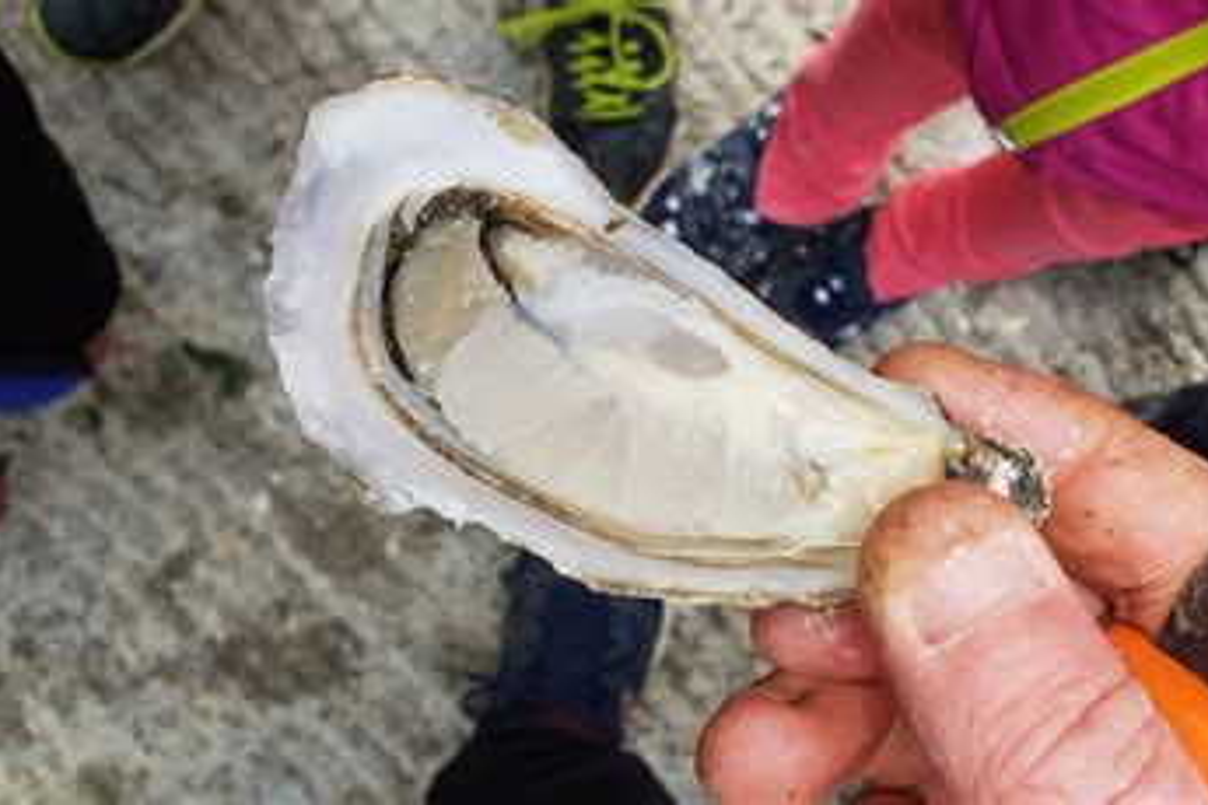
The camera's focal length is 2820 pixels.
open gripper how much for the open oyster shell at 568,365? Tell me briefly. 1.8 inches, roughly.
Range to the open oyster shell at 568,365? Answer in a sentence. The camera is 14.9 inches from the open oyster shell at 568,365.
